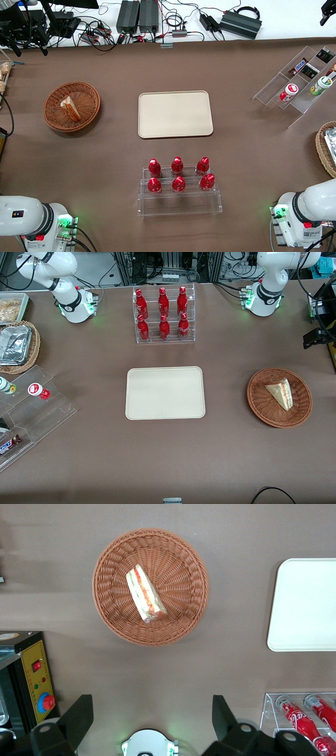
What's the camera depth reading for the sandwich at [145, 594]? 471 millimetres
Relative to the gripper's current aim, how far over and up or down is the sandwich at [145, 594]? left by 41 millimetres, up by 88 millimetres
